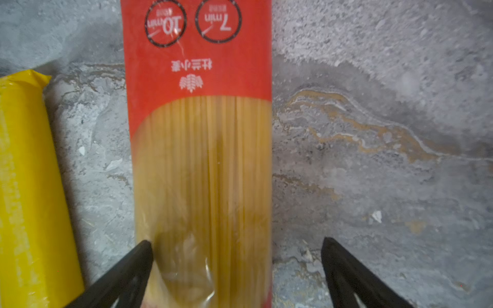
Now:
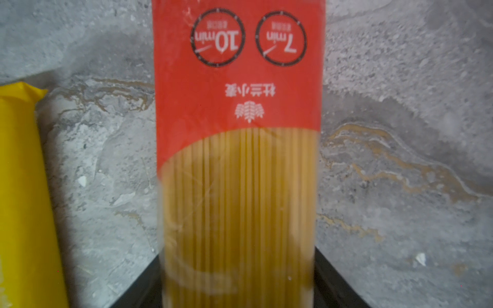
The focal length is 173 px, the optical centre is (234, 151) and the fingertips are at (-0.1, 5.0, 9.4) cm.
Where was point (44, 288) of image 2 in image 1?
[55, 231]
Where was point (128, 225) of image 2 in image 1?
[118, 186]
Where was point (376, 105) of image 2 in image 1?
[331, 70]
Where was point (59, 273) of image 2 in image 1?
[68, 223]
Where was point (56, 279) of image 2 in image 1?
[65, 226]
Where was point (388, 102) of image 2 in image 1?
[344, 66]
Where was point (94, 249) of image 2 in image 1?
[93, 206]
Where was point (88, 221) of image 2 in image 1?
[87, 183]
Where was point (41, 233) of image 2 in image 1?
[51, 189]
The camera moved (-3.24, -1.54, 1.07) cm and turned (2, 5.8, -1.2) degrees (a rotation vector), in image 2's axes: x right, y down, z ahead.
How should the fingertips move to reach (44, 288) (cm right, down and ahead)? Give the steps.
In image 1: (55, 231)
Lens distortion: small
With the camera's turn undone = (55, 231) rotated by (-2, -5.8, 1.2) degrees = (8, 245)
Disparity in y = 245 - 288 = -43 px
Pixels from centre = 245 - 151 = 94 px
Depth = (focal length · move down - pixels from centre · move ahead) / disparity = (173 · (-1.54) - 94 · 1.07) / (-43) = (-266.42 - 100.58) / (-43) = -367 / (-43) = 8.5 cm
Right of the camera ≈ -9.4 cm
Down from the camera ≈ 6.4 cm
Offset = (right, down, depth) - fingertips = (-9.4, 6.4, 8.5) - (-0.1, 5.0, 9.4) = (-9.3, 1.4, -0.9) cm
Would closing now pinch that exact spot? no
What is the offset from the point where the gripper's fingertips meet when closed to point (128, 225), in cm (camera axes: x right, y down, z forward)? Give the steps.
In image 1: (118, 186)
Lens distortion: small
With the camera's turn undone = (118, 186) rotated by (-2, -5.8, 1.2) degrees = (89, 193)
Disparity in x = 89 - 128 = -39 px
Pixels from centre = 89 - 234 = -145 px
Depth = (focal length · move right - pixels from centre · move ahead) / disparity = (173 · (-3.24) - (-145) · 1.07) / (-39) = (-560.52 - (-155.15)) / (-39) = -405.37 / (-39) = 10.4 cm
Right of the camera ≈ -6.4 cm
Down from the camera ≈ 4.2 cm
Offset = (right, down, depth) - fingertips = (-6.4, 4.2, 10.4) - (-0.1, 5.0, 9.4) = (-6.3, -0.8, 1.0) cm
Would closing now pinch that exact spot? no
